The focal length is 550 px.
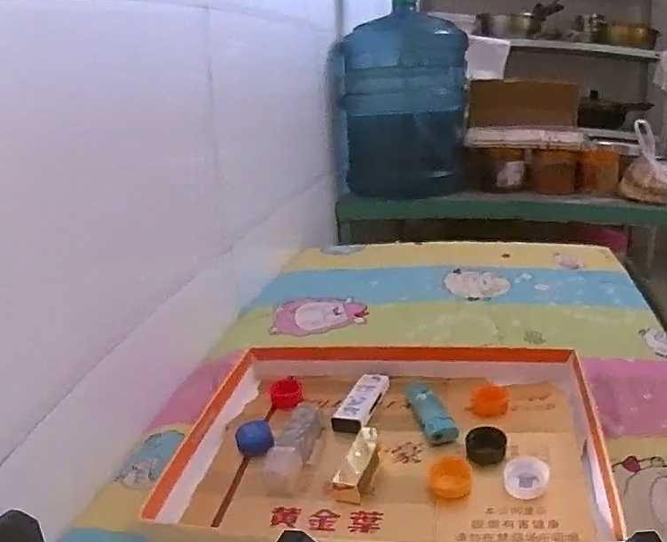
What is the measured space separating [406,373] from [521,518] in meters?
0.195

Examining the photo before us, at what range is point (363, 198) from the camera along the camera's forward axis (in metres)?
1.173

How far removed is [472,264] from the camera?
2.490 ft

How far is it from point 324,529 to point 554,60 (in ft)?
7.462

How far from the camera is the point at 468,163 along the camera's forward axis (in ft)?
3.822

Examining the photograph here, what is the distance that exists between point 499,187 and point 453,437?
85.6 cm

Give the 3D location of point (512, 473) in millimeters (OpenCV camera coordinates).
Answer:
(119, 135, 338)

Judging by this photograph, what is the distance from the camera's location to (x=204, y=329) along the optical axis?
617 mm

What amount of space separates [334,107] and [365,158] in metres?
0.133

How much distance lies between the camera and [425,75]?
3.547 feet

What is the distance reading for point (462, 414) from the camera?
16.53 inches

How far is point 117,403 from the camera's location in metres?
0.453

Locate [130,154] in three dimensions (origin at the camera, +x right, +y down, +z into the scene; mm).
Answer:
(-192, -115, 487)

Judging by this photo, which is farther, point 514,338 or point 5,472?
point 514,338

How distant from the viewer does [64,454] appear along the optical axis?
1.238ft

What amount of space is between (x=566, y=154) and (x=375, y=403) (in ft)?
2.838

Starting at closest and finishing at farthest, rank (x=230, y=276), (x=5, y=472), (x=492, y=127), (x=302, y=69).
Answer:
(x=5, y=472) < (x=230, y=276) < (x=302, y=69) < (x=492, y=127)

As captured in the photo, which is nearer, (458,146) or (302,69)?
(302,69)

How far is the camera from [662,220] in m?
0.984

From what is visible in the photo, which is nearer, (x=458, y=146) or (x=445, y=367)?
(x=445, y=367)

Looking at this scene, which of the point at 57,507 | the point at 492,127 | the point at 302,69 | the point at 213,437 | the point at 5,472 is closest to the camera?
the point at 5,472

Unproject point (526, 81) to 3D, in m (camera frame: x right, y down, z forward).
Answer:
(0.398, -0.439, 1.133)

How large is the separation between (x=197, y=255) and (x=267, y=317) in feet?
0.394
